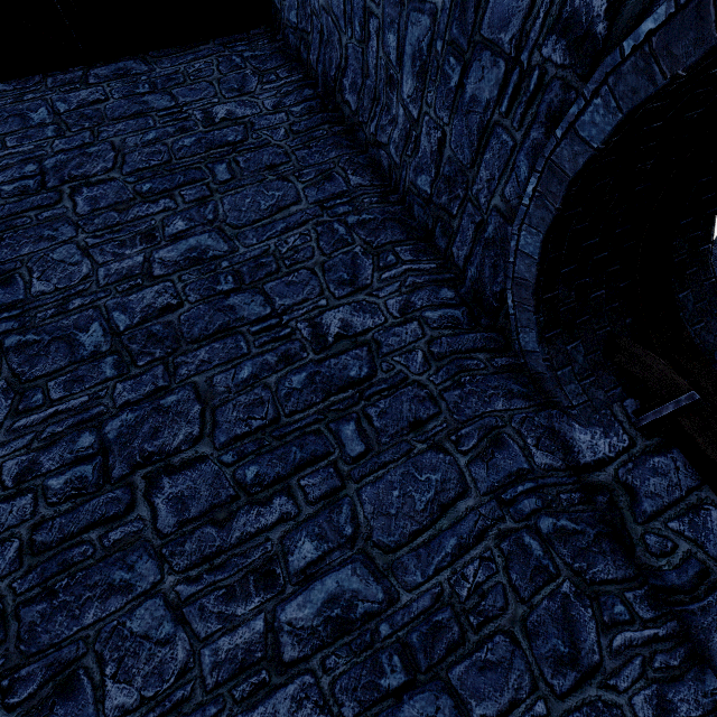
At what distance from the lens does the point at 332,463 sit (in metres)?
2.96

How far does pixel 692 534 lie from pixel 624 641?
3.03 feet

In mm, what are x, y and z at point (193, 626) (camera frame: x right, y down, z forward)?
(-1140, 1851, 2473)

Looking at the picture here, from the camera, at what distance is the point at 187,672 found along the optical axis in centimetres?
237

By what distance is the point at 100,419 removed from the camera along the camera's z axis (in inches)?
119

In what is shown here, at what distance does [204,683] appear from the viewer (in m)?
2.35

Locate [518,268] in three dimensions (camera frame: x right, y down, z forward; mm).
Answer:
(1285, -726, 2887)

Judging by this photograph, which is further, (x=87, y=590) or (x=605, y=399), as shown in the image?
(x=605, y=399)

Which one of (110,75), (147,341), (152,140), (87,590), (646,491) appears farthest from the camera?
(110,75)

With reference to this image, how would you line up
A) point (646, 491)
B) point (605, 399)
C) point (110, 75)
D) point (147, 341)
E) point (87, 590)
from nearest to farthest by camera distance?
point (87, 590), point (646, 491), point (605, 399), point (147, 341), point (110, 75)

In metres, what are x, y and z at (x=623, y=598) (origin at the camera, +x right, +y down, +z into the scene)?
(1.96, 1.78, 2.66)

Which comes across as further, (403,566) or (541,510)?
(541,510)

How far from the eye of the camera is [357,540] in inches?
108

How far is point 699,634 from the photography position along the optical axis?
250cm

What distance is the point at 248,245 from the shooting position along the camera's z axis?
3.84 meters

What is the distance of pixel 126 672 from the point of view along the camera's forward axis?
2355 mm

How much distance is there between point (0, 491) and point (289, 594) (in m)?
2.37

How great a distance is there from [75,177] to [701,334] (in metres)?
6.79

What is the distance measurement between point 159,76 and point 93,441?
5055 mm

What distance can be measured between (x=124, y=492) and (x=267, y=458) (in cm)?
110

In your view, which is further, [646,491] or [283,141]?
[283,141]

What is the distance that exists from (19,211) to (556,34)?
16.9 ft

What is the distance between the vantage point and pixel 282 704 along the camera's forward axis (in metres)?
2.33
